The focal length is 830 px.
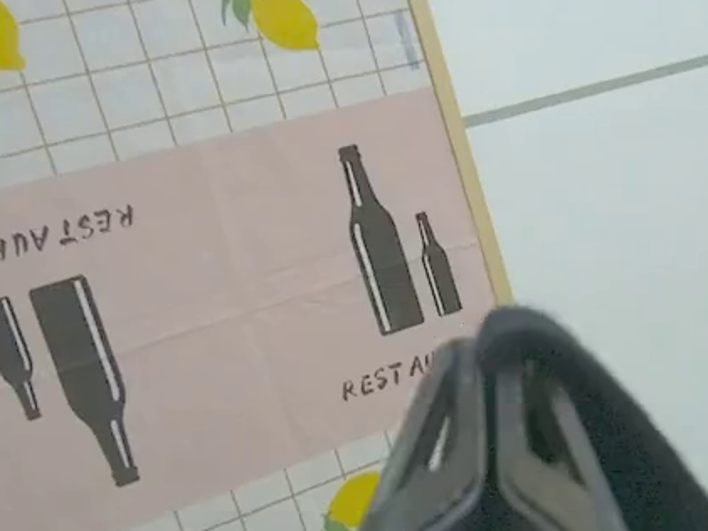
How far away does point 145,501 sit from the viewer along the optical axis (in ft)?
2.33

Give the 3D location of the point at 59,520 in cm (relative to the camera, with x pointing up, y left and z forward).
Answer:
(-20.7, 23.6, 69.4)

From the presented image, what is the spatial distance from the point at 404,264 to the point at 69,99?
0.31 meters

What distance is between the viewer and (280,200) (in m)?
0.74

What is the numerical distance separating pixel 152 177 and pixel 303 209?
0.419 feet

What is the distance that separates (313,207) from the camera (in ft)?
2.47

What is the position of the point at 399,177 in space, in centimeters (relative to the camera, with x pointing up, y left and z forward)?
(8.1, -4.3, 77.4)

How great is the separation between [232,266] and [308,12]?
23.3 centimetres

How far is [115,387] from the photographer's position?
0.71 m

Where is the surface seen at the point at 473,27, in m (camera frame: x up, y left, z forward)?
(0.272, -0.138, 0.956)

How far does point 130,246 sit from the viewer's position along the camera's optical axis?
27.98 inches

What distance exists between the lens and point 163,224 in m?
0.72

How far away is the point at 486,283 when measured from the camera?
2.585ft

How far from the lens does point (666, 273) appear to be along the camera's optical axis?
103.3cm

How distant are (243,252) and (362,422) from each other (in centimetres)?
18.7

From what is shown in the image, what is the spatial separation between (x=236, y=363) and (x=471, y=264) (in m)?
0.24

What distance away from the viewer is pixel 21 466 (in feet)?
2.26

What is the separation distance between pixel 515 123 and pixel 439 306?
0.30m
